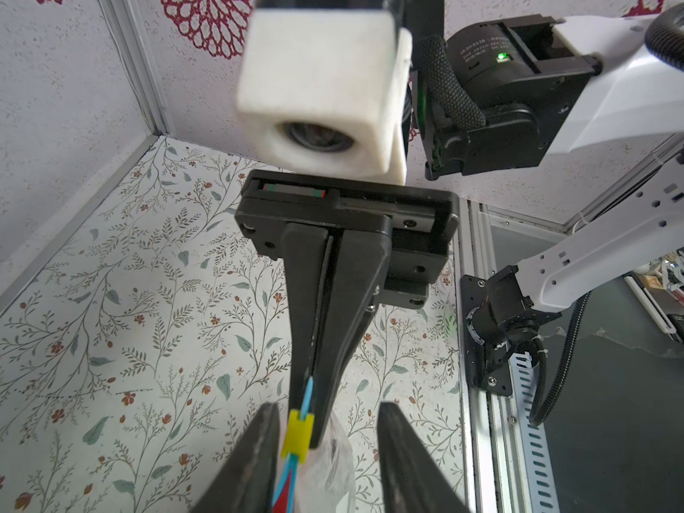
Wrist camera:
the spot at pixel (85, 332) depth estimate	41.0 cm
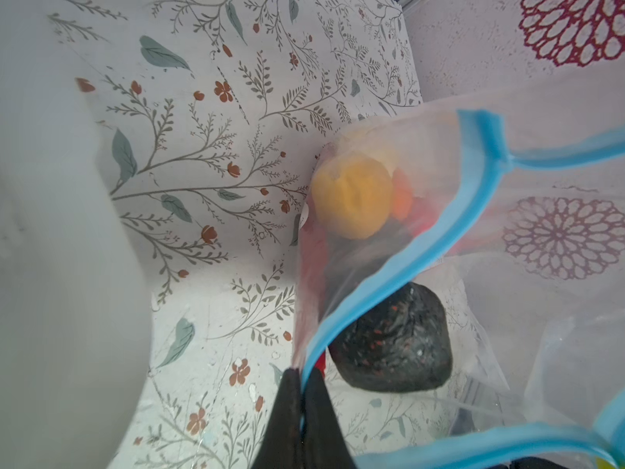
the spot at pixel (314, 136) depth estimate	28.4 cm
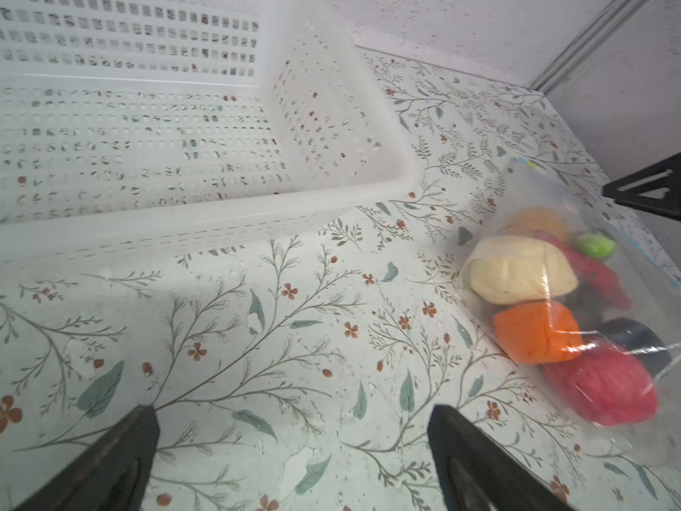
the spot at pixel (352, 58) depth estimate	25.9 cm
